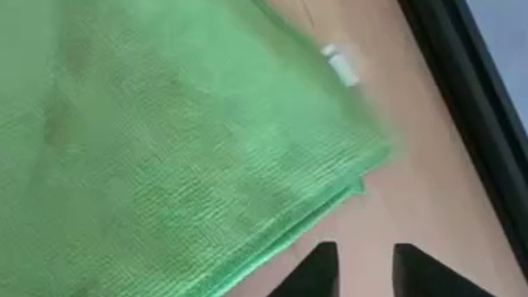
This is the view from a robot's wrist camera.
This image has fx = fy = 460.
Input: I'm teleoperating. How do I nudge the gripper in its own frame to get to the green cloth at pixel (118, 134)?
A: 8.6 cm to the left; 1.4 cm up; 7.8 cm forward
B: 8.6 cm to the right; 1.4 cm up; 7.8 cm forward
Output: A
